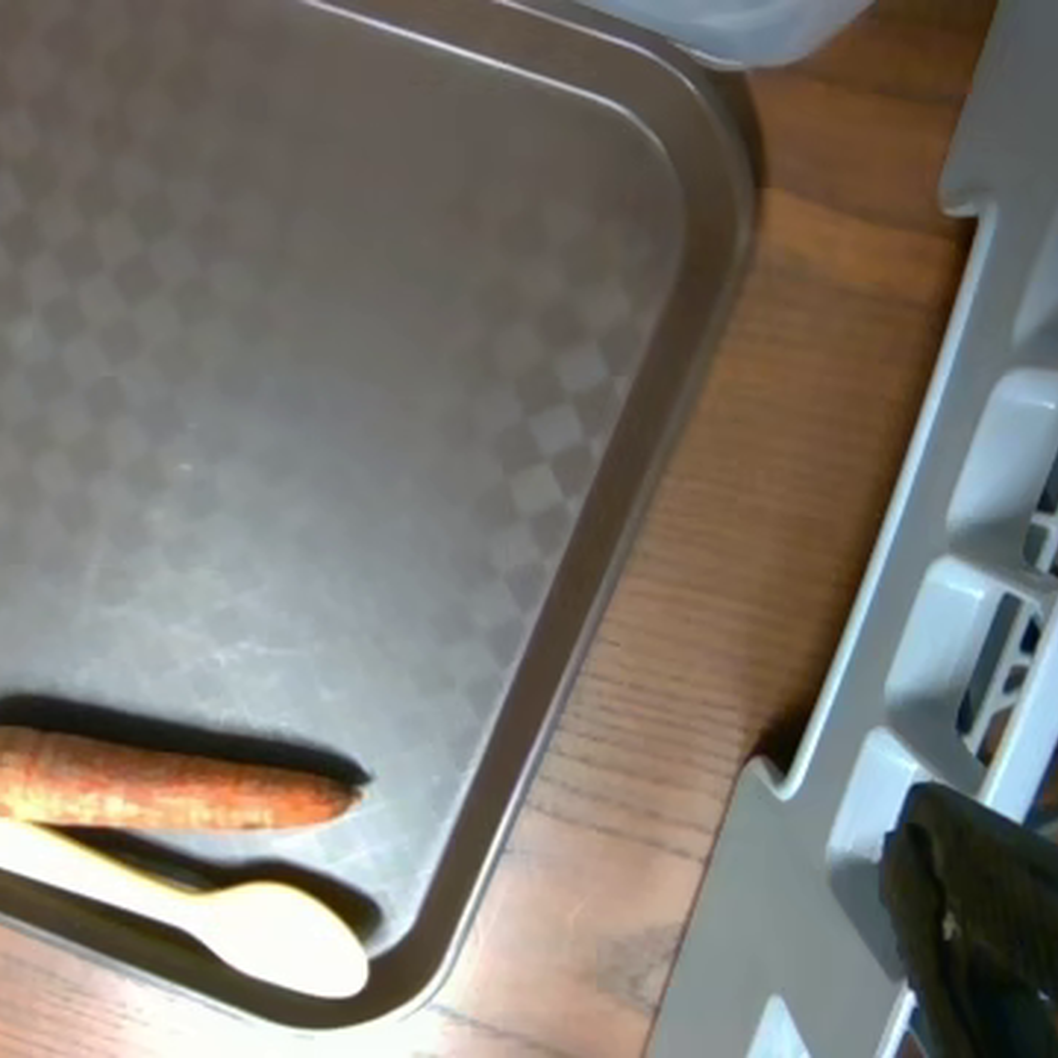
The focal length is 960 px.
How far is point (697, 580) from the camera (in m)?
0.266
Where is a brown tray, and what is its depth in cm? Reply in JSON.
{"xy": [92, 348], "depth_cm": 27.3}
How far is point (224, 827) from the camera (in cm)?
28.0
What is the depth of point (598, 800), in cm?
28.3
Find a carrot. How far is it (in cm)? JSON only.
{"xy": [19, 774], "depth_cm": 27.5}
